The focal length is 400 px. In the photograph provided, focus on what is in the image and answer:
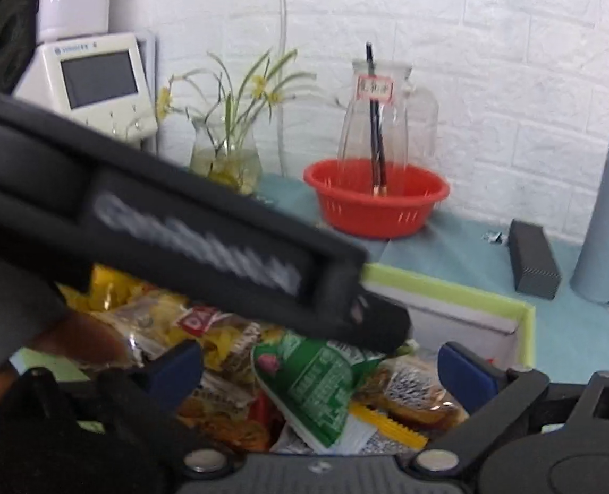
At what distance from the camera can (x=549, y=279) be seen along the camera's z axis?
0.362 metres

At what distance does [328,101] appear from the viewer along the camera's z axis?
593 mm

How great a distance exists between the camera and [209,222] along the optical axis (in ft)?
0.209

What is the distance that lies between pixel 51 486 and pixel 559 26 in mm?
610

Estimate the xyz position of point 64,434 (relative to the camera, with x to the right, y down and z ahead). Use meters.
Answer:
(-0.043, 0.033, 0.055)

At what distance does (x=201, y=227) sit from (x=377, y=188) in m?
0.473

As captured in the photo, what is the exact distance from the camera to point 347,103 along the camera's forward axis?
1.897ft

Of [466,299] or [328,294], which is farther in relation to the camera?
[466,299]

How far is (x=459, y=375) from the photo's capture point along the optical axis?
0.114m

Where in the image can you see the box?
(470, 291)

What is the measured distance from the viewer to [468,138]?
51.8 centimetres

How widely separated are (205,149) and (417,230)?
1.056 feet

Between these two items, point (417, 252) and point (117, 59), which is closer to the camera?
point (417, 252)

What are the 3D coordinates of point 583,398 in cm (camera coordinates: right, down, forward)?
(6.1, 3.4, 6.7)

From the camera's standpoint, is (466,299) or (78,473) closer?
(78,473)

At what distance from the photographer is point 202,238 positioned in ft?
0.209

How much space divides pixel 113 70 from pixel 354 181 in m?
0.508

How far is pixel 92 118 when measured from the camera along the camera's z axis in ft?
1.990
